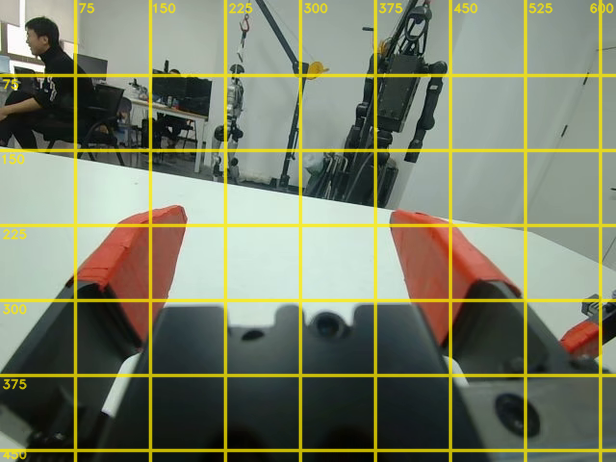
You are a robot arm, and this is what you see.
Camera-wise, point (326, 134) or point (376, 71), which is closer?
point (376, 71)
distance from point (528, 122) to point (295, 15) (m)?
2.5
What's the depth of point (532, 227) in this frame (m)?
3.0
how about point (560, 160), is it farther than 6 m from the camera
nope
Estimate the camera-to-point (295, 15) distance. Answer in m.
2.9
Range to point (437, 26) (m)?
2.8
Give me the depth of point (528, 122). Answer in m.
2.8
